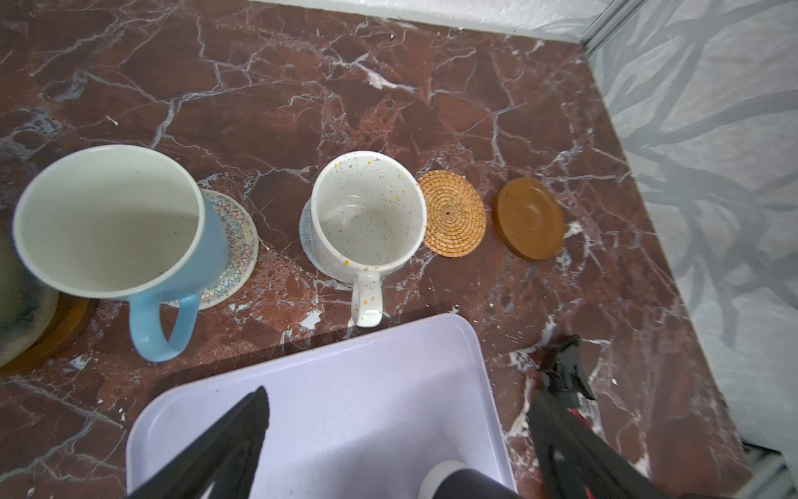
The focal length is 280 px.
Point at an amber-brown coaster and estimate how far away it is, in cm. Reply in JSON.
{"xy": [530, 218], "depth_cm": 38.0}
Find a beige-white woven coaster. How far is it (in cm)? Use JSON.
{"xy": [235, 241], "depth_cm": 26.6}
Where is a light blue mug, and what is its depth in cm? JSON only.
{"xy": [108, 221], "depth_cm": 18.9}
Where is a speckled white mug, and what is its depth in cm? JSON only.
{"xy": [367, 211], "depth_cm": 30.1}
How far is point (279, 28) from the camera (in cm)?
34.5
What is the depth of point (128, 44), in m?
0.29
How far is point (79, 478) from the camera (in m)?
0.20
